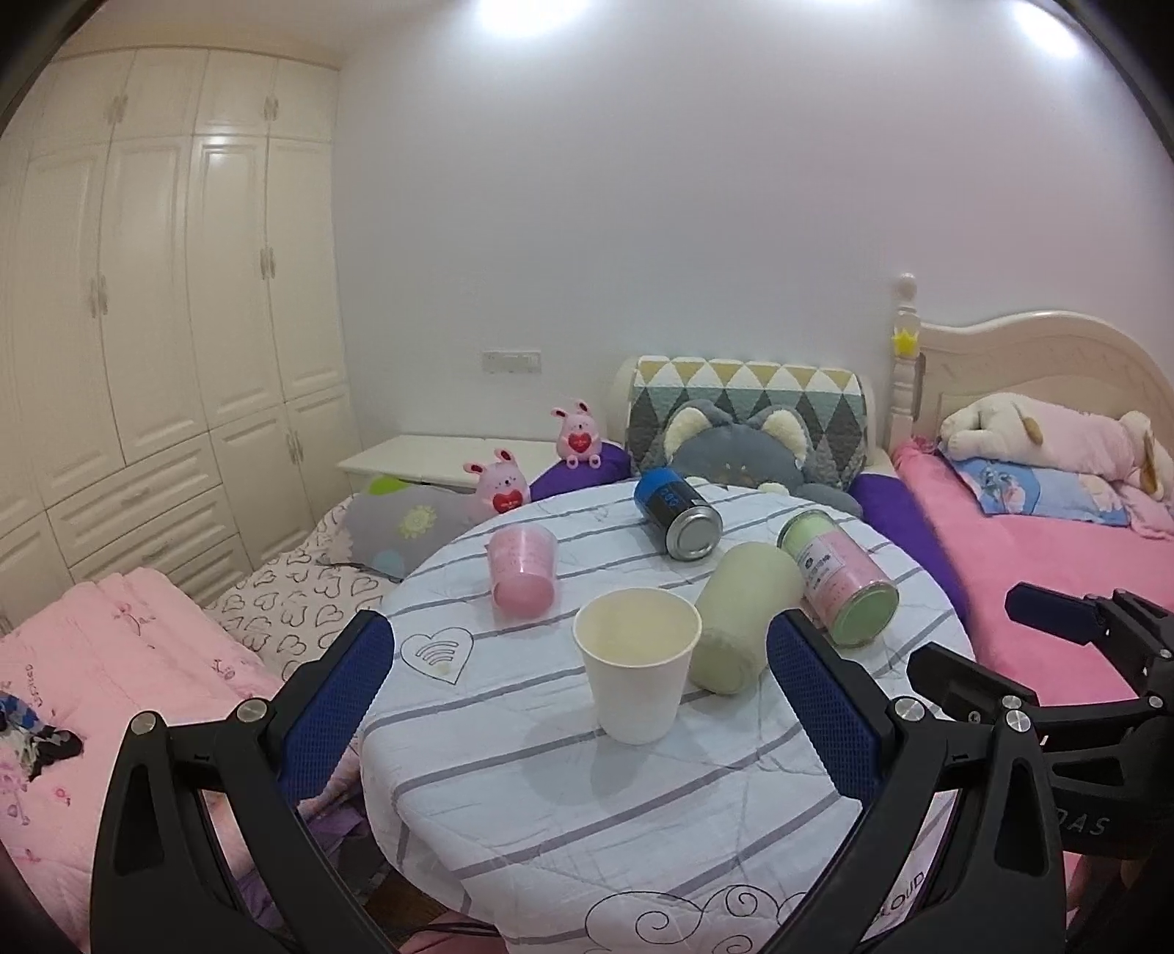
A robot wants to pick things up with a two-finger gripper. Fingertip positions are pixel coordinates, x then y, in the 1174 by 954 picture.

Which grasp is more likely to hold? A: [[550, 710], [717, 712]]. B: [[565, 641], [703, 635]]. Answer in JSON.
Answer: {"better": "B", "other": "slips"}

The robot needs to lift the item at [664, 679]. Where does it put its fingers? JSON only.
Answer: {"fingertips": [[561, 658], [710, 659]]}

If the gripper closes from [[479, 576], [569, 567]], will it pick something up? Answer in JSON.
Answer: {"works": true}

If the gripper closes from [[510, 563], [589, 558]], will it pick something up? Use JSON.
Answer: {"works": false, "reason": "finger_hits_object"}

